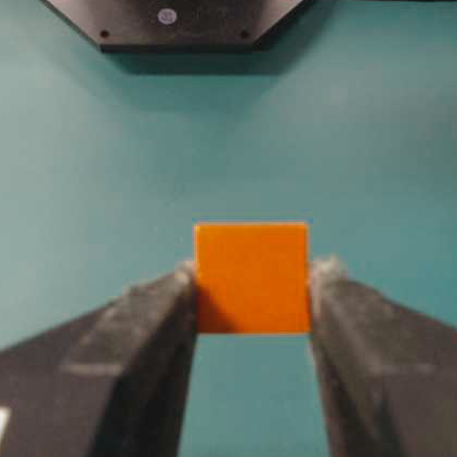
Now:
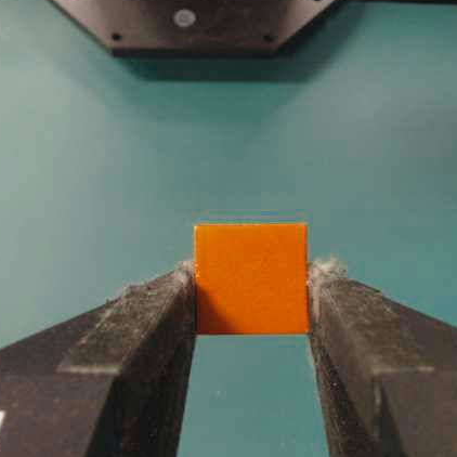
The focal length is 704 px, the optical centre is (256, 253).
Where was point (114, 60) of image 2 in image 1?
[102, 56]
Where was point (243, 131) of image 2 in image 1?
[222, 121]
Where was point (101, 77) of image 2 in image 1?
[91, 72]
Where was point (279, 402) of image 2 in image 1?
[256, 365]
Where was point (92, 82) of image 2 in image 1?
[83, 77]
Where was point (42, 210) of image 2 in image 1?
[38, 195]
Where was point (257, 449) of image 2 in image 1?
[236, 408]
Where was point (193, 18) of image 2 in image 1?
[175, 17]
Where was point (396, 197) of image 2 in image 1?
[364, 180]
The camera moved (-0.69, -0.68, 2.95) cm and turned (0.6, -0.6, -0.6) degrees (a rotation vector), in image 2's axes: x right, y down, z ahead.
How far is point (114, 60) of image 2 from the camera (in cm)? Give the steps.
Match in image 1: (102, 56)
Lens distortion: small
Without the rotation = (102, 56) rotated by (-0.6, 0.6, 0.6) degrees = (112, 63)
Parallax in y = 63 - 60 = 3 px, too small to triangulate
Depth ≈ 35.4 cm
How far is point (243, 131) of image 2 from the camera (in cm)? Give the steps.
Match in image 1: (222, 121)
Lens distortion: small
Without the rotation = (222, 121) rotated by (-0.6, 0.6, 0.6) degrees = (231, 128)
Parallax in x = 231 - 243 = -12 px
Pixels from centre = 231 - 256 = -25 px
Depth = (focal length · move right - pixels from centre · move ahead) / parallax = (704 · (-0.69) - (-25) · 2.95) / (-12) = (-485.76 - (-73.75)) / (-12) = -412.01 / (-12) = 34.3 cm
